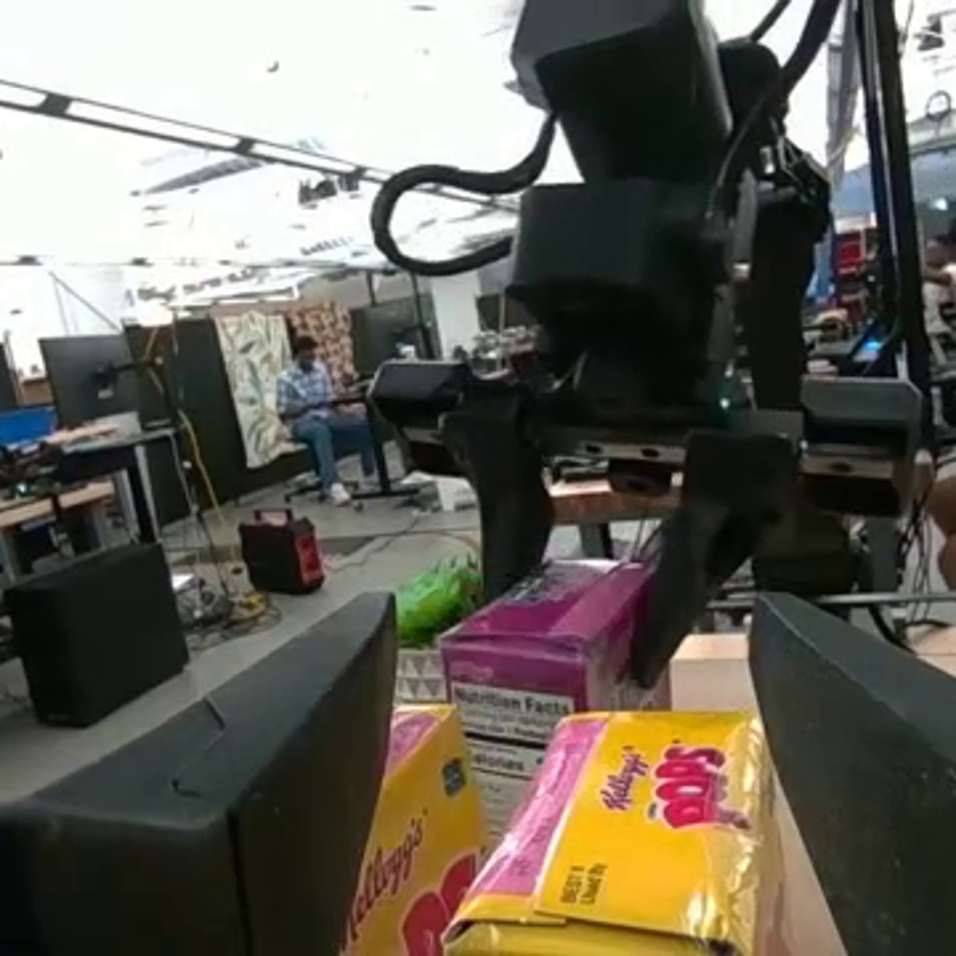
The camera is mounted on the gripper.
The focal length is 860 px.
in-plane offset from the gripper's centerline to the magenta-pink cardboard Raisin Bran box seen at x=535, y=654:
3 mm to the left and 69 mm down
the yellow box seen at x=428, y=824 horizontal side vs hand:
left
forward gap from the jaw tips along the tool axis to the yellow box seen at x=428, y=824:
59 mm
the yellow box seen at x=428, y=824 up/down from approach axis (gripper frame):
82 mm down
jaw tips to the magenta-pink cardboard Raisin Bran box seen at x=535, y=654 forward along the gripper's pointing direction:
109 mm
